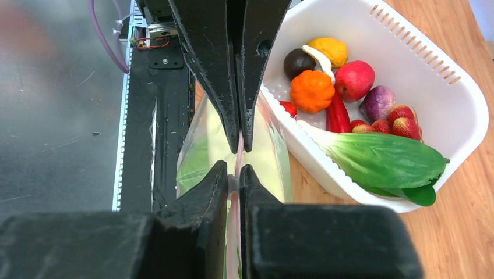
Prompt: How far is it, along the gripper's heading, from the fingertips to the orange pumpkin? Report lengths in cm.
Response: 27.2 cm

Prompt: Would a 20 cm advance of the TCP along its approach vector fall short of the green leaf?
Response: no

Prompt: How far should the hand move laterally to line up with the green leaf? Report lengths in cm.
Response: right: 19.4 cm

